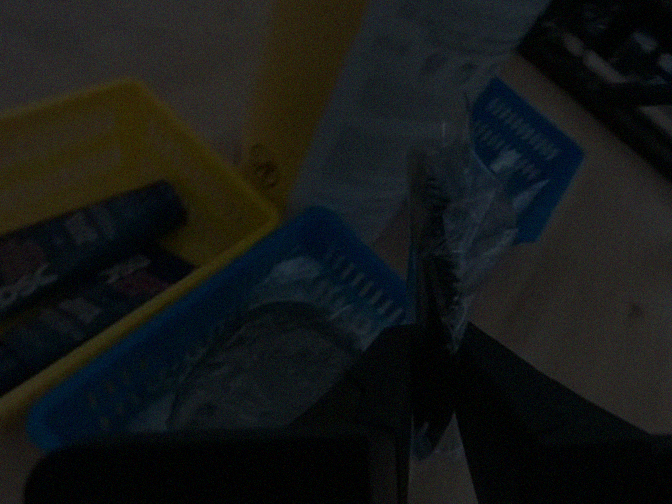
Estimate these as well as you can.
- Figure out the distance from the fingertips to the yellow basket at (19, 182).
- 22.1 cm
